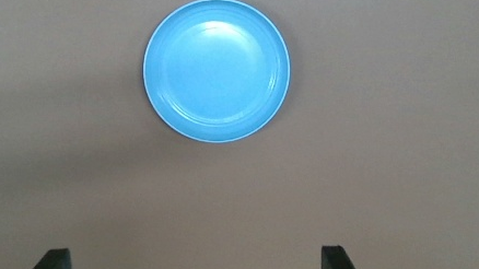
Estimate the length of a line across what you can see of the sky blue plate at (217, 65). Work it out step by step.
True size ≈ 19.8 cm
Opposite edges: (143, 70), (289, 70)
Size in the image = 289 - 143 = 146 px
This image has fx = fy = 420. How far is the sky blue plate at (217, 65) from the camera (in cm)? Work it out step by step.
Depth = focal length · true size / size in the image = 420 · 19.8 / 146 = 57.0 cm
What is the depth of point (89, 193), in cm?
63.0
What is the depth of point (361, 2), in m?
0.58
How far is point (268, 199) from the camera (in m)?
0.64
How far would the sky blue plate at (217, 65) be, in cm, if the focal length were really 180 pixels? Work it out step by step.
Depth = focal length · true size / size in the image = 180 · 19.8 / 146 = 24.4 cm
